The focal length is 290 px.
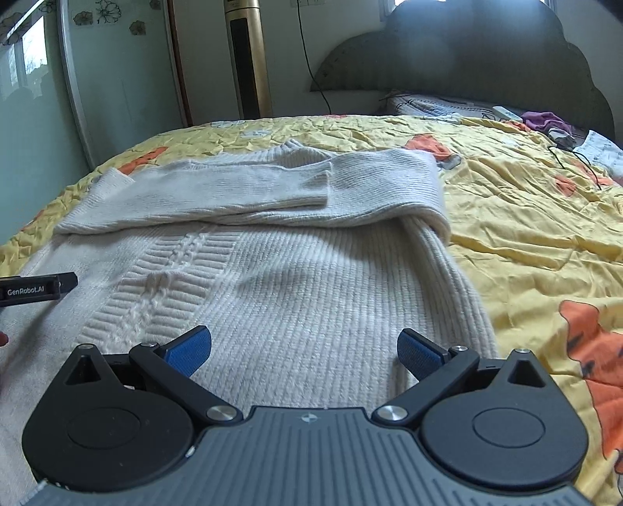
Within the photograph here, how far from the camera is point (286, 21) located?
3.515 ft

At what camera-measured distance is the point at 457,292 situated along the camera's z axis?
0.163 m

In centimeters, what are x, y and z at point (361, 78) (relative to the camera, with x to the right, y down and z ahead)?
(27.3, -93.4, 125.7)

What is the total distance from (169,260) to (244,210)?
8.6 cm

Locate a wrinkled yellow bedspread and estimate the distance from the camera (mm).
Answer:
[526,218], 261 mm

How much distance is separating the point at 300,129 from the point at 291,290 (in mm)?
513

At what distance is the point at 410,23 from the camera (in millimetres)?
1025

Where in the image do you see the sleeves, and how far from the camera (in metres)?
(241,191), 0.309 metres

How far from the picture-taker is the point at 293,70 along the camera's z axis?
124.8 centimetres

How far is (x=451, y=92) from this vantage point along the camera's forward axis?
122.2 cm

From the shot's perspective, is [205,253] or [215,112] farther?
[215,112]

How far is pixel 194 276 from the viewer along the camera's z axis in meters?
0.215

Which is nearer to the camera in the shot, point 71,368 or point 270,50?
point 71,368

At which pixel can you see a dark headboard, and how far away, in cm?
[467,62], 109.0 cm

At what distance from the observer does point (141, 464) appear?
36mm

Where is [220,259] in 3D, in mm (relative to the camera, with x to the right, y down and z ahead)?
(-73, -1, 235)

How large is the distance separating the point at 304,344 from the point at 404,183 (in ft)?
0.599

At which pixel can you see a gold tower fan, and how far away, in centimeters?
(247,58), 88.5 centimeters

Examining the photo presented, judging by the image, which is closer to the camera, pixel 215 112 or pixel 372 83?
pixel 372 83

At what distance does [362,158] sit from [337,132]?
25.8 centimetres

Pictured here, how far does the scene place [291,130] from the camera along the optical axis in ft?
1.981
